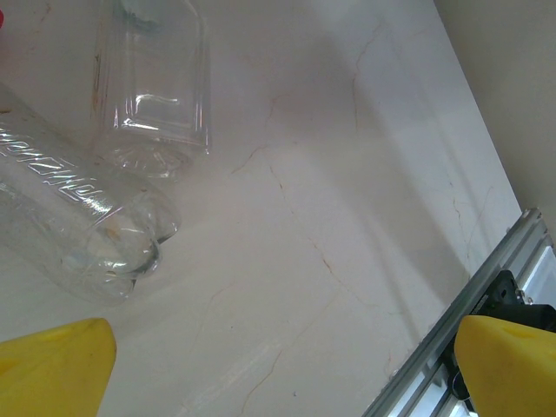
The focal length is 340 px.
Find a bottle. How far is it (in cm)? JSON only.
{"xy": [80, 217], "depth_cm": 14.3}
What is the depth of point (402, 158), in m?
0.384
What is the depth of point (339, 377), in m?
0.265
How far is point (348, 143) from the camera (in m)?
0.336
